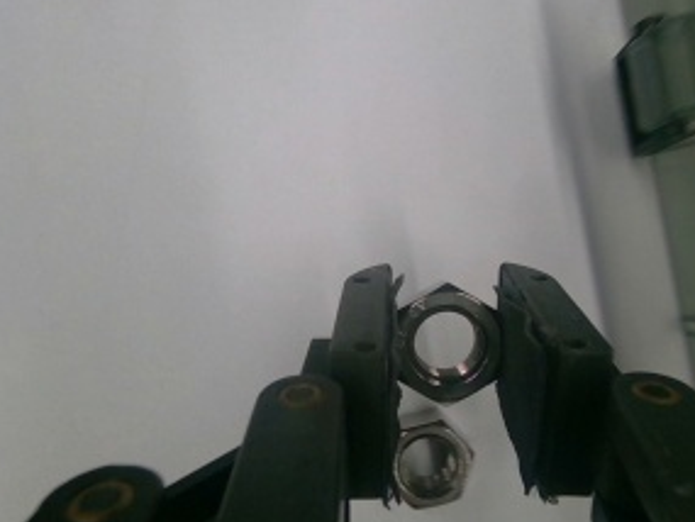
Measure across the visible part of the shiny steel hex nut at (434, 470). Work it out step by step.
Physical size ≈ 2.0 cm
Edges: (423, 422), (443, 503)
Size in pixels = √((443 - 423)² + (503 - 422)²) = 83 px
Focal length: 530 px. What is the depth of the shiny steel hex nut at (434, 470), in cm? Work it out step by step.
Depth = focal length · physical size / size in pixels = 530 · 2.0 / 83 = 12.8 cm
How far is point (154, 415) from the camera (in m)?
0.139
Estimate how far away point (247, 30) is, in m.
0.140
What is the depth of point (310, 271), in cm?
14.1
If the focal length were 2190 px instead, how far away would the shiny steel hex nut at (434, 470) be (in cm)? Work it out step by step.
Depth = focal length · physical size / size in pixels = 2190 · 2.0 / 83 = 52.8 cm
